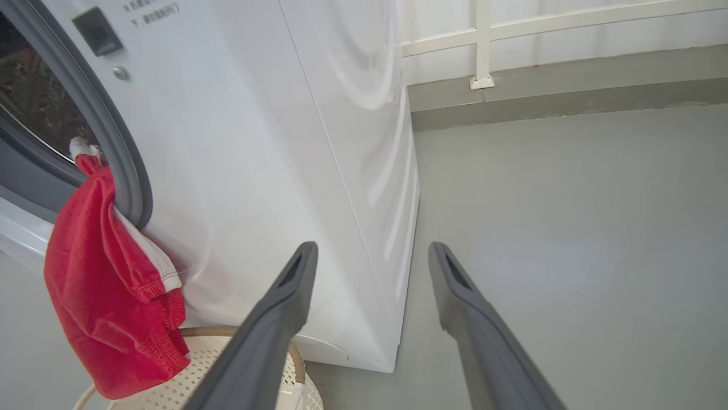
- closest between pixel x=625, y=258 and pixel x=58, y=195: pixel x=58, y=195
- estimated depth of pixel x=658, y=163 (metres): 0.577
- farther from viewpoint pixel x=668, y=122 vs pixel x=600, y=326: pixel x=668, y=122
